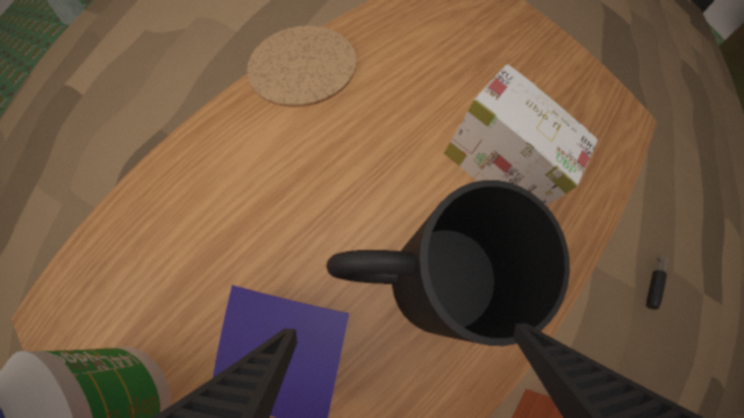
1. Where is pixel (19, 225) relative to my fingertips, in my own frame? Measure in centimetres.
Left: 34 centimetres, up: 1 centimetre, forward: 8 centimetres.
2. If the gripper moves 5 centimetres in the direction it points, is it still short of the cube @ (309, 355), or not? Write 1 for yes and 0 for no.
0
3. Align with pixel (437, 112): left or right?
Right.
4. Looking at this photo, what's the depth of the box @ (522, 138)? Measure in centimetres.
~16 centimetres.
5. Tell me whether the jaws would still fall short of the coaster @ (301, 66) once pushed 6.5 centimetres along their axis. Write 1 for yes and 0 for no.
1
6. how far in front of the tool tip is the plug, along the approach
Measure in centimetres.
~10 centimetres.
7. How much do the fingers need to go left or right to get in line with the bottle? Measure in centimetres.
Left: 14 centimetres.
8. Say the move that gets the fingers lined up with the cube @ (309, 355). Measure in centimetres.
Left: 4 centimetres, down: 3 centimetres.
